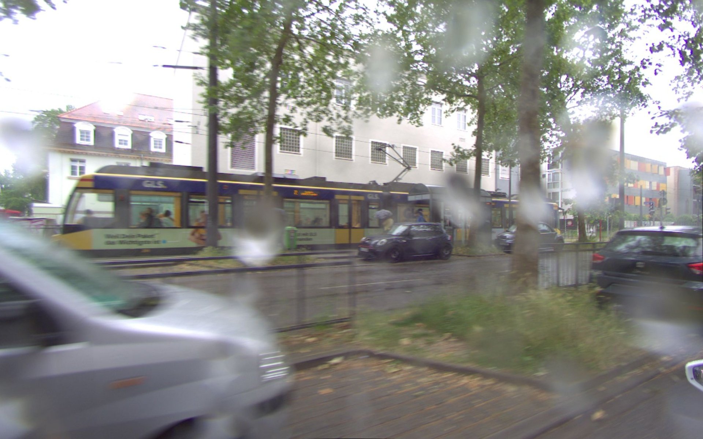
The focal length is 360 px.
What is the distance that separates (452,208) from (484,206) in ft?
7.38

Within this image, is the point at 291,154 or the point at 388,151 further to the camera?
the point at 388,151

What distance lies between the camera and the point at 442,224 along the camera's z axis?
17.9 metres

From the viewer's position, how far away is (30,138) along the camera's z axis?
66.9 m

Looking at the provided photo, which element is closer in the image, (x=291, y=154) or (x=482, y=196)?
(x=482, y=196)

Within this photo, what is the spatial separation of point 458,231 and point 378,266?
945 centimetres

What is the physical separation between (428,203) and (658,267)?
11.6m

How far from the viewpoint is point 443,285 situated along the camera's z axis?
18.7 ft

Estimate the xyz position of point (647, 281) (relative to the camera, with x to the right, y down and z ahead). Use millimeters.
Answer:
(4279, 834, 5255)

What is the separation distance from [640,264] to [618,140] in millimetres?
25059

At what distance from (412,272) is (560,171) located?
52.4m

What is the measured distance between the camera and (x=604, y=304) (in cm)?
553

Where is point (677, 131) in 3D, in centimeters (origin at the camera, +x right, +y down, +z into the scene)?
(1018, -275, 1134)

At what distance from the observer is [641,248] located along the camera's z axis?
211 inches

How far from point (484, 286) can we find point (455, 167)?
27938mm

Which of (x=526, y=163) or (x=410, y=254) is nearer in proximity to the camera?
(x=526, y=163)

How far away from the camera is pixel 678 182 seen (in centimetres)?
6925

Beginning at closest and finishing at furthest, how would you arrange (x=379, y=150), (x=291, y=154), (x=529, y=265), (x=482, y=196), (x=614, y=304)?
1. (x=529, y=265)
2. (x=614, y=304)
3. (x=482, y=196)
4. (x=291, y=154)
5. (x=379, y=150)

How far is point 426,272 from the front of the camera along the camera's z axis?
10077 millimetres

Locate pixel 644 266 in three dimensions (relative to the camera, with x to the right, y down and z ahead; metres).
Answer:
(4.30, 0.63, 5.33)

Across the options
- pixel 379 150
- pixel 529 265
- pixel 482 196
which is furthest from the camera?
pixel 379 150

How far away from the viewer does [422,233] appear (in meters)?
13.5

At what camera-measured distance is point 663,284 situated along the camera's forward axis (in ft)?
16.7
